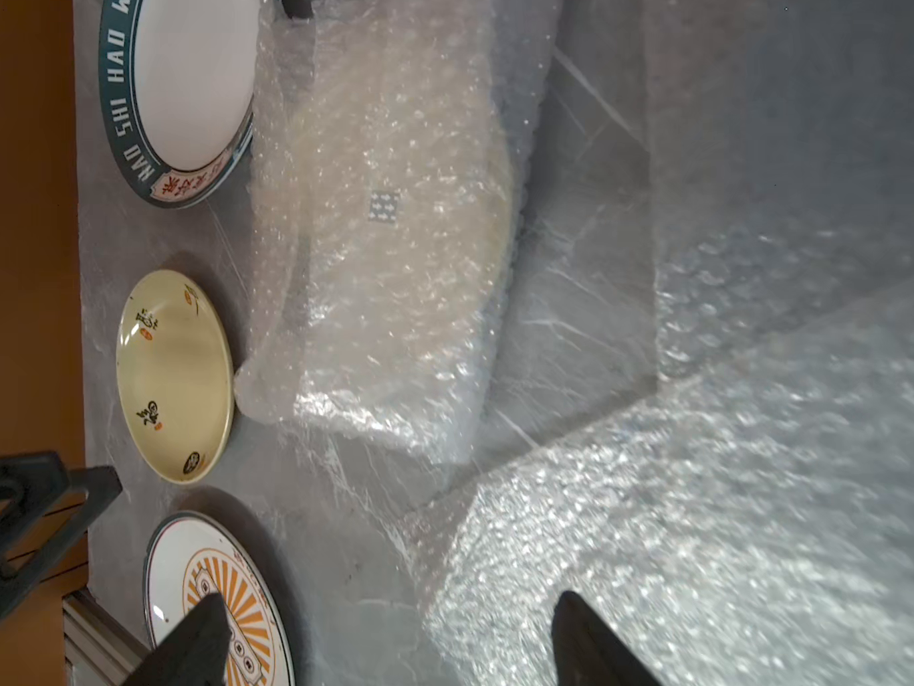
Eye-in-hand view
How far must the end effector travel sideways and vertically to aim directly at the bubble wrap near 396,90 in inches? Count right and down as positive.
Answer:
[+0.0, -3.9]
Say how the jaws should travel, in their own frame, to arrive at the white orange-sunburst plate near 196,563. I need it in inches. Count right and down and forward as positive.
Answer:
[-6.3, +8.4, +7.7]
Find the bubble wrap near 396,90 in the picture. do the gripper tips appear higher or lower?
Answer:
Lower.
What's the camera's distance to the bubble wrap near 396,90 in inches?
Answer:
7.2
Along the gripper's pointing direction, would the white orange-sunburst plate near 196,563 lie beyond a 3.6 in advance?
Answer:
Yep.
